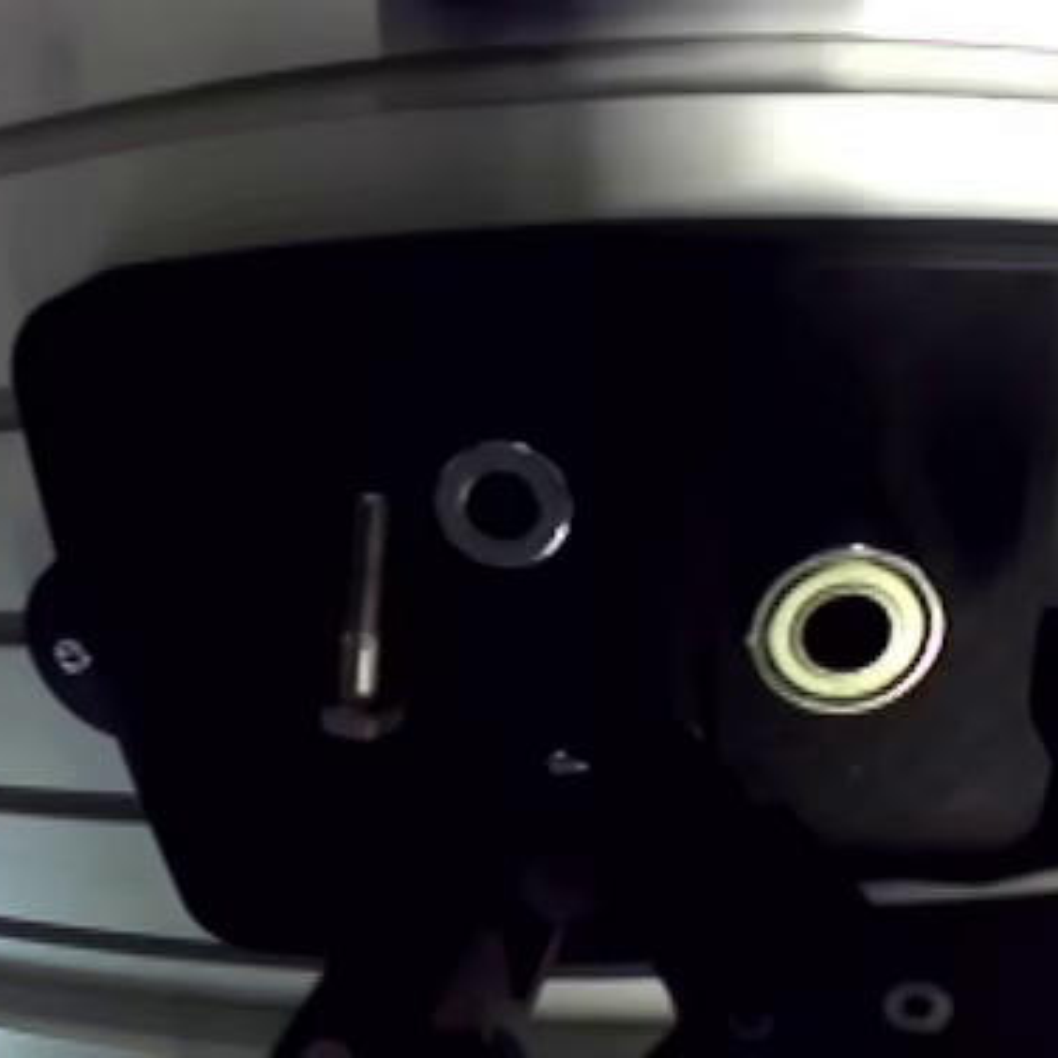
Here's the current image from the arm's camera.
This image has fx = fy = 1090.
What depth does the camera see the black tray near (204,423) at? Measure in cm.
Looks like 17.6 centimeters.

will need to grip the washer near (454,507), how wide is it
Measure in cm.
Just about 2.4 centimeters.

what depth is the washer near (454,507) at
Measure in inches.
Around 7.2 inches.

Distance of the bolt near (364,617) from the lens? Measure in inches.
Approximately 7.3 inches.

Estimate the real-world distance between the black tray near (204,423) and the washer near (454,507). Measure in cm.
About 4.8 centimeters apart.

